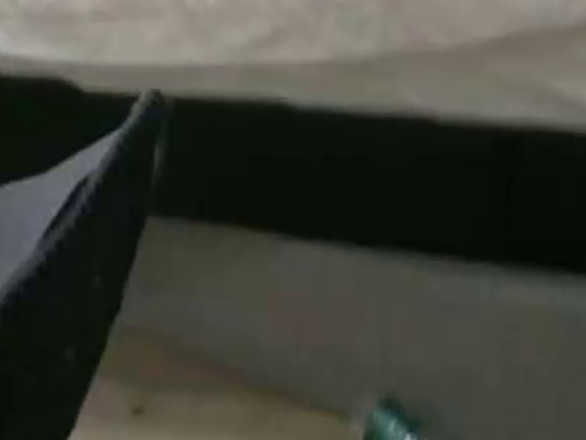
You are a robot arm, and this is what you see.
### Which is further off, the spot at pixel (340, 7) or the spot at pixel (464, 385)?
spot at pixel (464, 385)

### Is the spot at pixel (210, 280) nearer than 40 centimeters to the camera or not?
No.

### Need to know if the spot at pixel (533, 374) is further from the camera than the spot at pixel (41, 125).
No.

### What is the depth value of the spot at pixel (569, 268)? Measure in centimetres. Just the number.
70.8

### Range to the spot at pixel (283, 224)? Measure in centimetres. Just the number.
79.5

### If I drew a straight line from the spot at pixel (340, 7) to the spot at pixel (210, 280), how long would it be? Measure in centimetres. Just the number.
34.0

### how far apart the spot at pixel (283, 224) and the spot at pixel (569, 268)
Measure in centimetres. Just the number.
33.9

